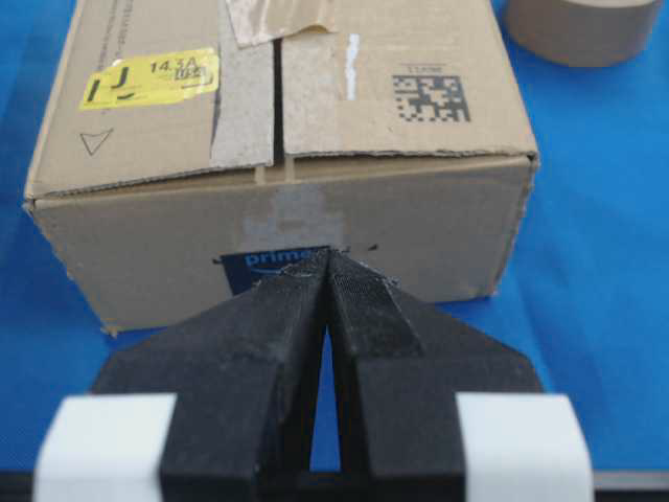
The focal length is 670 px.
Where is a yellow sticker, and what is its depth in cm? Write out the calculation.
Location: (161, 78)
Opposite edges: (85, 88), (218, 72)
Size in pixels = sqrt((218 - 85)^2 + (88 - 72)^2) = 134 px
Real size ≈ 6.0 cm
Depth = focal length * real size / size in pixels = 670 * 6.0 / 134 = 30.0 cm
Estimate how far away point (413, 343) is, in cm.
8.3
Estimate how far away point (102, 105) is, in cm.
28.5
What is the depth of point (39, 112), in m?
0.444
